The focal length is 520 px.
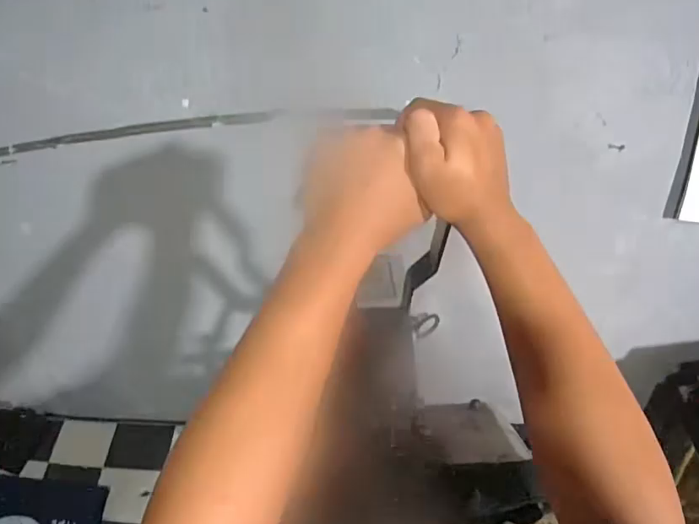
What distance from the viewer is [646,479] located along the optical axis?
27.1 cm

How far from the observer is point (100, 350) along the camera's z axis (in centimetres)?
100.7

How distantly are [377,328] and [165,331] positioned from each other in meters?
0.45

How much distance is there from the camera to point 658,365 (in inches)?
48.09

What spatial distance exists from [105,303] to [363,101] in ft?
2.05

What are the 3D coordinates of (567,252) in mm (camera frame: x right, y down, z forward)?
(442, -26, 989)

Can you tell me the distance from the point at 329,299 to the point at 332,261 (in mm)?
26

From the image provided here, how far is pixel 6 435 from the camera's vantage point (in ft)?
3.21

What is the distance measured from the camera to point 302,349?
33.7 centimetres

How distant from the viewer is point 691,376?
946 mm

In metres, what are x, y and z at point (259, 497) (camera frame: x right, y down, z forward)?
(-0.056, 0.146, 0.296)

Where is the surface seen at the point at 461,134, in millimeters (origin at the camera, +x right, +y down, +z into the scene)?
(81, -94, 365)

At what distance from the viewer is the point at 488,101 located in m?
0.80

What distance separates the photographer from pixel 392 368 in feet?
2.50

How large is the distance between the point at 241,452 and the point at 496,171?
0.27 m

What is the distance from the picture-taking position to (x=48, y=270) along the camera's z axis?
0.92 meters
